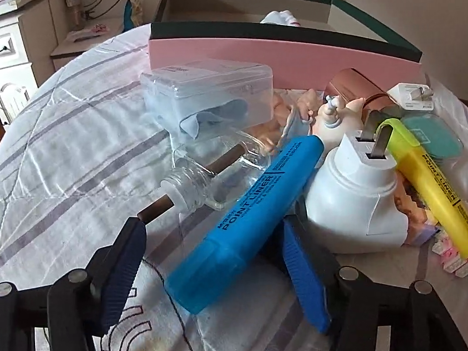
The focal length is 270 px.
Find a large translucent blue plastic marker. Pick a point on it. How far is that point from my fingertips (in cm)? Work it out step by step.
Where the fingertips would meet: at (209, 222), depth ≈ 13.1 cm
Large translucent blue plastic marker: at (199, 280), depth ≈ 9.4 cm
Forward = object depth − fingertip depth = 9.4 − 13.1 = -3.7 cm
Right of the fingertips ≈ -0.4 cm
Down from the fingertips ≈ 1.3 cm
Total distance = √(forward² + right² + down²) = √((-3.7)² + (-0.4)² + 1.3²) = 3.9 cm
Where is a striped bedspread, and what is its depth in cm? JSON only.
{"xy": [82, 159], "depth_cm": 16.0}
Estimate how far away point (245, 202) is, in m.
0.11
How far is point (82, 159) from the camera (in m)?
0.16
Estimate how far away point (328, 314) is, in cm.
6.0
